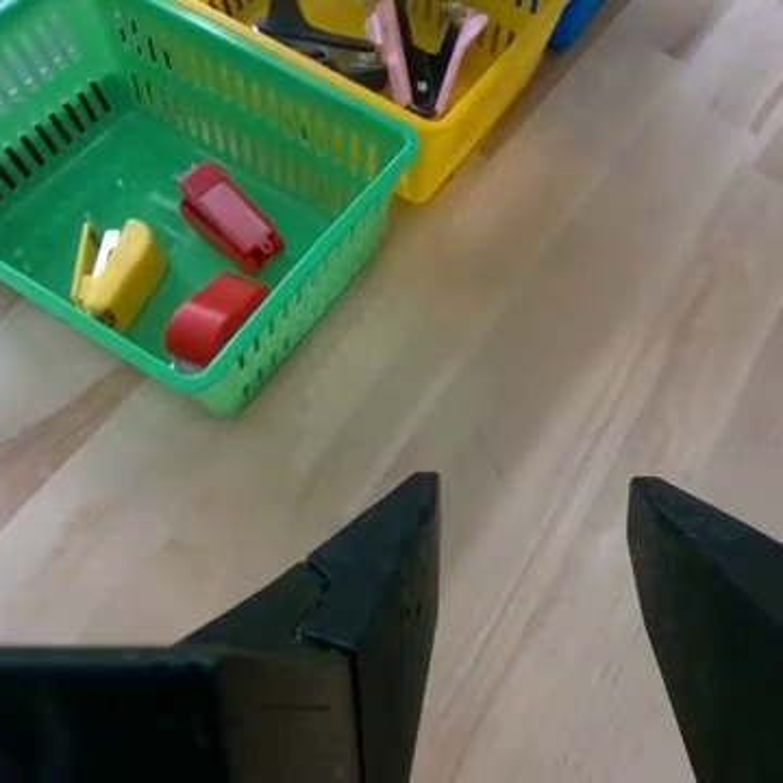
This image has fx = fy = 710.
claw alignment to the yellow stapler located at (118, 264)	left 0.132 m and up 0.017 m
lateral correction for the green basket located at (42, 122)	left
Vertical fingertip aim correction toward the green basket located at (42, 122) (wrist cam)	up
remaining stroke from the gripper tips to the green basket located at (42, 122)	0.185 m
